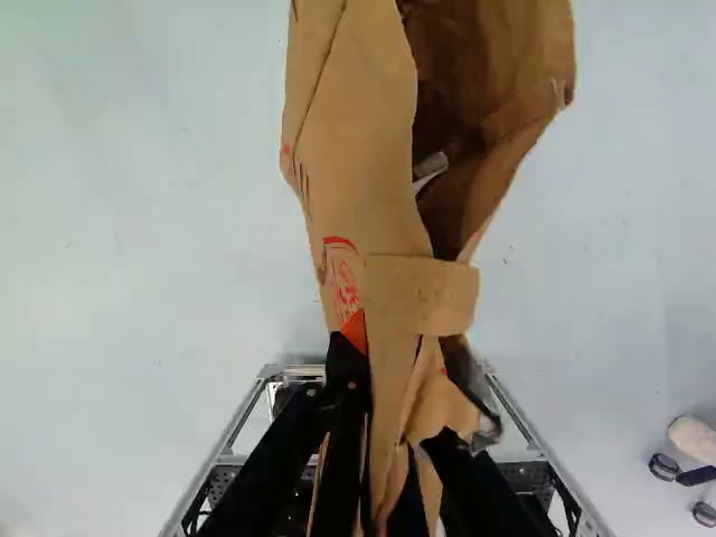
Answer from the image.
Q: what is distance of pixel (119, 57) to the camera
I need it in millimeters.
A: 533
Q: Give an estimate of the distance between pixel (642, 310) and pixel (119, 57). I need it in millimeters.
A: 1388
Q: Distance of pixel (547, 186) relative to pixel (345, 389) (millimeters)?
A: 696
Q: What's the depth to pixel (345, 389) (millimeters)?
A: 124
